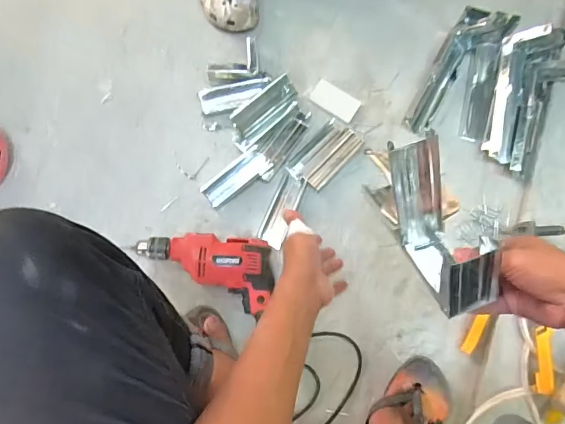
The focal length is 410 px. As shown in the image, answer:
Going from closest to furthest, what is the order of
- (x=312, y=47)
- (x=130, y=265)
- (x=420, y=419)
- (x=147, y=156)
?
(x=130, y=265) < (x=420, y=419) < (x=147, y=156) < (x=312, y=47)

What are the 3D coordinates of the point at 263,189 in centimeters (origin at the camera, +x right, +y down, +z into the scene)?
(-3.5, -4.3, 76.5)

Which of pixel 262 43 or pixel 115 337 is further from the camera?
pixel 262 43

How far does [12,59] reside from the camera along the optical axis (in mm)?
813

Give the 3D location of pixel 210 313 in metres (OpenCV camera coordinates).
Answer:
(-0.125, 0.176, 0.712)

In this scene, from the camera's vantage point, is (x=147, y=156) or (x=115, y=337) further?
(x=147, y=156)

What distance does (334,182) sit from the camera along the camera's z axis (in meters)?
0.792

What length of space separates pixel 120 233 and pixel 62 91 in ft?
1.009

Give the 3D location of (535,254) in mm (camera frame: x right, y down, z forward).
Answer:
(234, 39, 382)

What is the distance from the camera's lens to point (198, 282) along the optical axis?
2.313 feet

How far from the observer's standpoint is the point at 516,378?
673 millimetres

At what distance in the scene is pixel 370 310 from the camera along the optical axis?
74.4cm

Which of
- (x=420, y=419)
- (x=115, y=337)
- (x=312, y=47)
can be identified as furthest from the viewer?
(x=312, y=47)

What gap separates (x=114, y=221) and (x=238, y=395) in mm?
498

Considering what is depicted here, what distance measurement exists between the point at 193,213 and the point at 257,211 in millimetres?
118

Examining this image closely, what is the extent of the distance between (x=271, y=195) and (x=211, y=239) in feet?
0.472

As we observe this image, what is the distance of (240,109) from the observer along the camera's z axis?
2.556 ft

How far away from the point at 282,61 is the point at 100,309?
665mm

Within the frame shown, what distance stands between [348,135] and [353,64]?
0.161m

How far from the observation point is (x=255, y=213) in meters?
0.760

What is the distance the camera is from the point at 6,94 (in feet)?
2.620

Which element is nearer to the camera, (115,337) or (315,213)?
(115,337)

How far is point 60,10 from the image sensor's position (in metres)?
0.832
